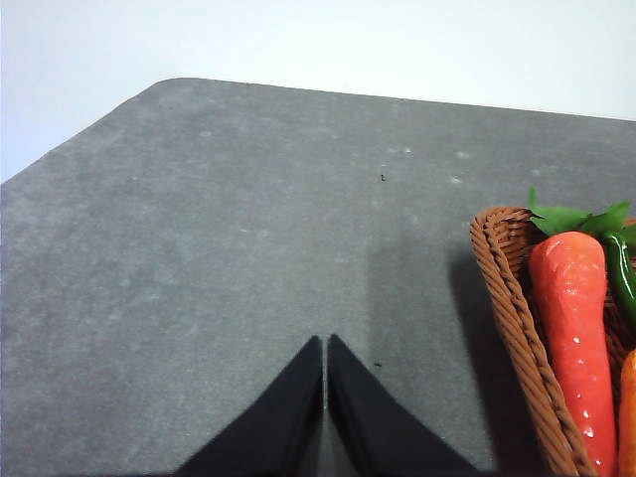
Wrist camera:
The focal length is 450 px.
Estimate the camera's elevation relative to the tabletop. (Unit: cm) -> 21.4 centimeters
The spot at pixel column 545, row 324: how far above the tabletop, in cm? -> 4.0 centimeters
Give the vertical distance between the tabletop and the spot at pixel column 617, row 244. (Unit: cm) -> 6.4 centimeters
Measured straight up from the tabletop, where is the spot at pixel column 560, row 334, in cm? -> 4.5 centimeters
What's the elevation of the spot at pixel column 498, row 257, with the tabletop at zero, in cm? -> 6.7 centimeters
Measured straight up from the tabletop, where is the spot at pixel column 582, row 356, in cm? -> 4.4 centimeters
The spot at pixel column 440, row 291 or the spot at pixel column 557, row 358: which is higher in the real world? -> the spot at pixel column 557, row 358
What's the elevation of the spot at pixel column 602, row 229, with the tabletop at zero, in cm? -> 6.8 centimeters
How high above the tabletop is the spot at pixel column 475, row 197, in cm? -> 0.0 centimeters
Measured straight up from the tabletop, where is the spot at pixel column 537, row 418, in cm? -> 5.6 centimeters
